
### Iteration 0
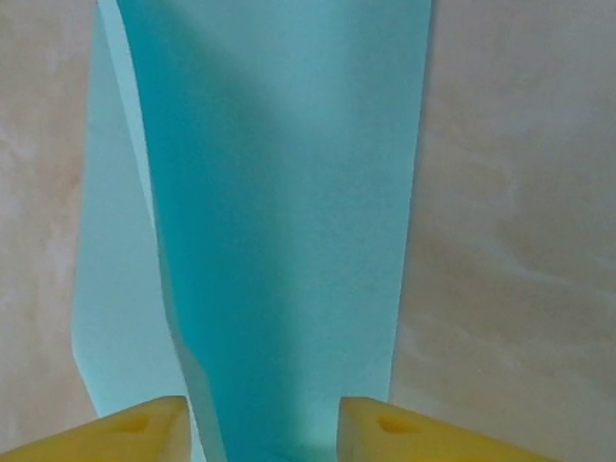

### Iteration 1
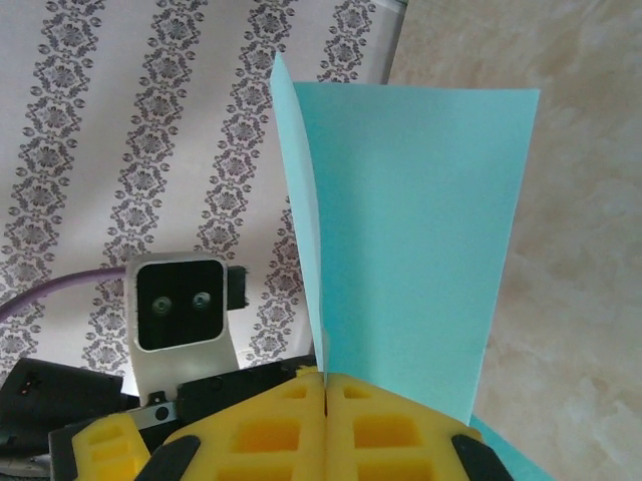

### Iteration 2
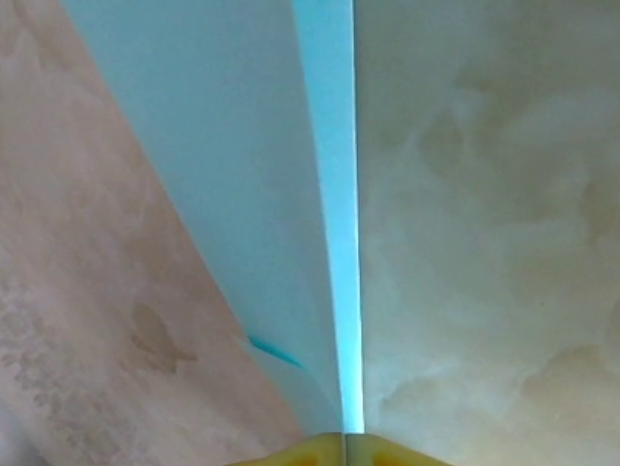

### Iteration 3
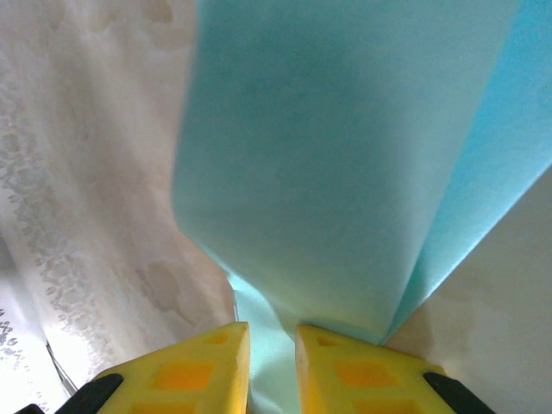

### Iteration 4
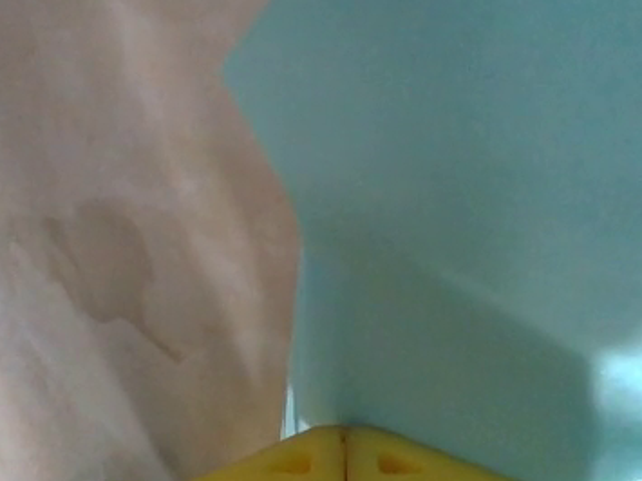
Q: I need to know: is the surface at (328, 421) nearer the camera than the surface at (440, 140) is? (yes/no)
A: no
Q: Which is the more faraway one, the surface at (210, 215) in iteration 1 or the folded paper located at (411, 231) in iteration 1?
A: In terms of distance to the camera, between the surface at (210, 215) in iteration 1 and the folded paper located at (411, 231) in iteration 1 the larger belongs to the surface at (210, 215) in iteration 1.
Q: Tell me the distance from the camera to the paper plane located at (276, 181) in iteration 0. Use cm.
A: Measured from the camera, the paper plane located at (276, 181) in iteration 0 is 11.7 cm away.
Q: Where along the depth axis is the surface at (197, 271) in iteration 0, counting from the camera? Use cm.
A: The surface at (197, 271) in iteration 0 appears at a camera distance of 13.0 cm.
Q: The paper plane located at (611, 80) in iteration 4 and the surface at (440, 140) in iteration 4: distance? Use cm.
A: The straight-line distance between the paper plane located at (611, 80) in iteration 4 and the surface at (440, 140) in iteration 4 is 1.7 cm.
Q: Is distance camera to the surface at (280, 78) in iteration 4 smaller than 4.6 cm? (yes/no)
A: no
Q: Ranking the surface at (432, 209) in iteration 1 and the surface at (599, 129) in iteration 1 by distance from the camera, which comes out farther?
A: Of the pair the surface at (432, 209) in iteration 1 and the surface at (599, 129) in iteration 1, the one farther out is the surface at (599, 129) in iteration 1.
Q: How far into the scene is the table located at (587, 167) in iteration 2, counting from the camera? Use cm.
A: In camera coordinates, the table located at (587, 167) in iteration 2 has a depth of 7.2 cm.
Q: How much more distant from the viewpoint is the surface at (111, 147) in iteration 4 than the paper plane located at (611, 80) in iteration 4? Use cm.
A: Compared with the paper plane located at (611, 80) in iteration 4, the surface at (111, 147) in iteration 4 is farther from the lens by 6.2 cm.
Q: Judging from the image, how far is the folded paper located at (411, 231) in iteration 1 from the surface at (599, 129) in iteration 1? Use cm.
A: The folded paper located at (411, 231) in iteration 1 and the surface at (599, 129) in iteration 1 are 22.7 cm apart.
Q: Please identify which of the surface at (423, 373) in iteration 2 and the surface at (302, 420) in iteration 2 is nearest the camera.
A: In the comparison between the surface at (423, 373) in iteration 2 and the surface at (302, 420) in iteration 2, the closer to the camera is the surface at (423, 373) in iteration 2.
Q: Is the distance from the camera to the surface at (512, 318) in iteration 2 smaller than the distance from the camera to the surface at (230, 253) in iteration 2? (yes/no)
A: yes
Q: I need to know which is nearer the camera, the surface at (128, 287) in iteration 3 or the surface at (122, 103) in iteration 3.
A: The nearer to the camera, of the surface at (128, 287) in iteration 3 and the surface at (122, 103) in iteration 3, is the surface at (122, 103) in iteration 3.
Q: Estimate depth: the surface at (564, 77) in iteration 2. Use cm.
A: The surface at (564, 77) in iteration 2 sits 6.9 cm from the camera.
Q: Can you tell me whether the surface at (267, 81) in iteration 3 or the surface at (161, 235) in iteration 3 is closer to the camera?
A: Looking at the surface at (267, 81) in iteration 3 and the surface at (161, 235) in iteration 3, the camera sits closer to the surface at (267, 81) in iteration 3.
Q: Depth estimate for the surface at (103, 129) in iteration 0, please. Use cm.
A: The surface at (103, 129) in iteration 0 sits 14.7 cm from the camera.
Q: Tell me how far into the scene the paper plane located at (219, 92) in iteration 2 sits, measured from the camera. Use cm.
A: Along the camera's viewing axis, the paper plane located at (219, 92) in iteration 2 is 11.1 cm out.
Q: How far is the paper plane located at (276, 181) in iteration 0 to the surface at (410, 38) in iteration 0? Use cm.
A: The estimated distance from the surface at (410, 38) in iteration 0 to the paper plane located at (276, 181) in iteration 0 is 3.9 cm.
